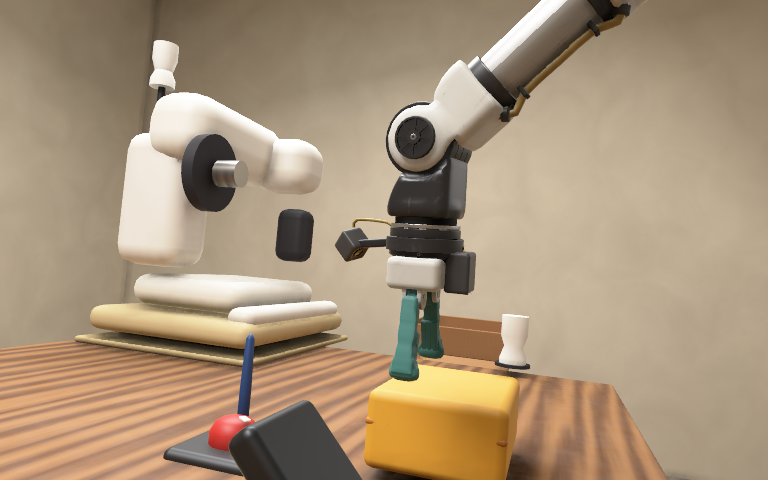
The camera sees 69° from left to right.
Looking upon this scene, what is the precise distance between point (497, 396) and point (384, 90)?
336.0cm

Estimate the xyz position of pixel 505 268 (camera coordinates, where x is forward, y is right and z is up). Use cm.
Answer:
(346.9, 75.8, -17.8)

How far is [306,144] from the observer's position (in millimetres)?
1663

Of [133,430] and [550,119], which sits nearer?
[133,430]

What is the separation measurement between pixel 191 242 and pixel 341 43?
2862mm

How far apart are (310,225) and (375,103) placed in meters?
2.290

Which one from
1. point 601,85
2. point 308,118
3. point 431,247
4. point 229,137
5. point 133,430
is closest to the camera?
point 431,247

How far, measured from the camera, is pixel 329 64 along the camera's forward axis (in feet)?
12.868

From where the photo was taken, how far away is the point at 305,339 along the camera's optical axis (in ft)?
5.306

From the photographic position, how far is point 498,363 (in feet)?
4.657

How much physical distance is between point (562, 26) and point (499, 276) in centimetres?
312.6

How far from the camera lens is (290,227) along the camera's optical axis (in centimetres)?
166.7

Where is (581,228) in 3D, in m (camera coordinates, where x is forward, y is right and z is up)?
(3.357, 1.192, 0.069)

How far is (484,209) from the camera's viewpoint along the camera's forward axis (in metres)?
3.533

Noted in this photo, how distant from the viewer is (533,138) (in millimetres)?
3478

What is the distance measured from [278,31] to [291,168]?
2812 millimetres

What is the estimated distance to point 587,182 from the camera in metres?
3.366

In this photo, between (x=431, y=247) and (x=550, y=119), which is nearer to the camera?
(x=431, y=247)

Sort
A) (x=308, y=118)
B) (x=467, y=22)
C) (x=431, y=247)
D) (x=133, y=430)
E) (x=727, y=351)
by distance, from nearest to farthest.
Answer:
(x=431, y=247) < (x=133, y=430) < (x=727, y=351) < (x=467, y=22) < (x=308, y=118)

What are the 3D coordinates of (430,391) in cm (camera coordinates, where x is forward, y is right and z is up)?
(64.9, 5.4, -17.7)

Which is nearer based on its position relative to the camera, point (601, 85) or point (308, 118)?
point (601, 85)

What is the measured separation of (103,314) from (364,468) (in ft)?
3.064

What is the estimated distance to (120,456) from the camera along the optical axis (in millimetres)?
645
